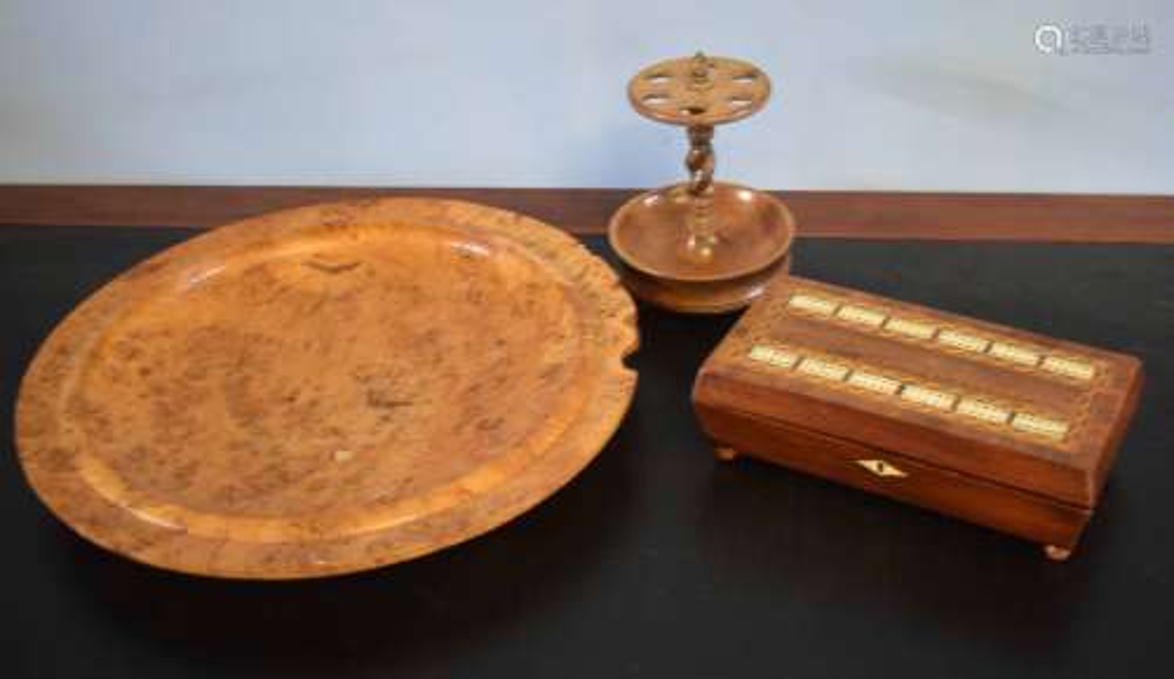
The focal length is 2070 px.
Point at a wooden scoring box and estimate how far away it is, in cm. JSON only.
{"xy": [923, 405], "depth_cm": 122.5}
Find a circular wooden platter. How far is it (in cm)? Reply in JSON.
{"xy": [327, 388], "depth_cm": 136.8}
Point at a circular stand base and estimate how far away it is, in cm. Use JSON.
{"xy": [707, 261], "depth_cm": 142.6}
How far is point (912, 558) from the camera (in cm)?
124.2
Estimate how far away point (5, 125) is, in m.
1.74
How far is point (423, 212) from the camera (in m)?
1.46
